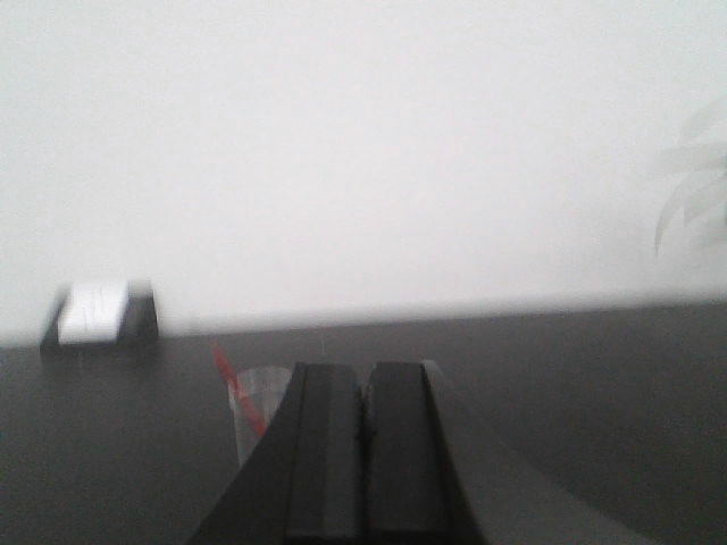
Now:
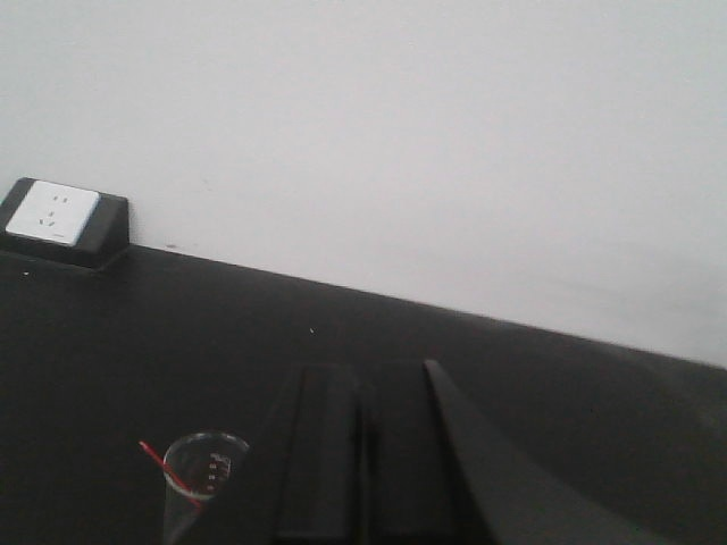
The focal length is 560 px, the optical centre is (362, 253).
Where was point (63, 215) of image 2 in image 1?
[101, 302]
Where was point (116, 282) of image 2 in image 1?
[155, 342]
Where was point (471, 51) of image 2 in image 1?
[392, 97]
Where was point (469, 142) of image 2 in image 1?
[410, 164]
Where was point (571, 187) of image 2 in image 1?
[499, 180]
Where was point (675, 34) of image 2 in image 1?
[534, 49]
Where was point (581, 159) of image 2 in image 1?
[498, 156]
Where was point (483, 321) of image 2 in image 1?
[465, 308]
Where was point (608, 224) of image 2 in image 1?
[537, 201]
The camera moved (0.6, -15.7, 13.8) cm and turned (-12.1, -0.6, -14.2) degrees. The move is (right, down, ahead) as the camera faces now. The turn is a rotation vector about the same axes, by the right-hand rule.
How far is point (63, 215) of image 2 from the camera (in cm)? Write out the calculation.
Same point in image 1: (101, 302)
Lens distortion: small
With the camera's turn undone = (101, 302) rotated by (12.1, 0.6, 14.2) degrees = (115, 119)
Disparity in y = 119 - 215 = -96 px
Pixels from centre = 119 - 253 = -134 px
Depth = (focal length × move down - pixels from centre × move ahead) / disparity = (560 × (-15.7) - (-134) × 13.8) / (-96) = (-8792 - (-1849.2)) / (-96) = -6942.8 / (-96) = 72.3 cm
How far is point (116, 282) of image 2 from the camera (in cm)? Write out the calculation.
Same point in image 1: (155, 342)
Lens distortion: small
With the camera's turn undone = (155, 342) rotated by (12.1, 0.6, 14.2) degrees = (161, 172)
Disparity in y = 172 - 282 = -110 px
Pixels from centre = 172 - 253 = -81 px
Depth = (focal length × move down - pixels from centre × move ahead) / disparity = (560 × (-15.7) - (-81) × 13.8) / (-110) = (-8792 - (-1117.8)) / (-110) = -7674.2 / (-110) = 69.8 cm
